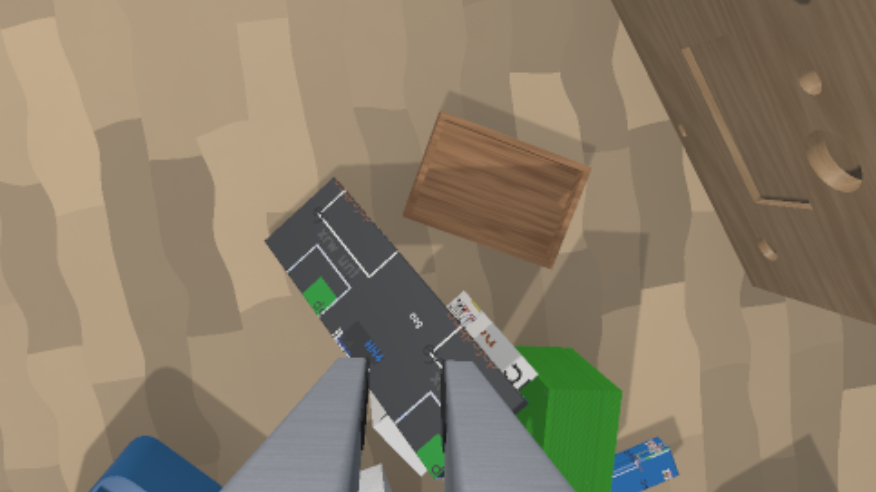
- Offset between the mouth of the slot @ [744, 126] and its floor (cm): 0.4 centimeters
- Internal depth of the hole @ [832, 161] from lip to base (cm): 0.8 centimeters
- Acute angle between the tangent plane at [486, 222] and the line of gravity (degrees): 90 deg
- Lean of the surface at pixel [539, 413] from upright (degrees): 1 deg
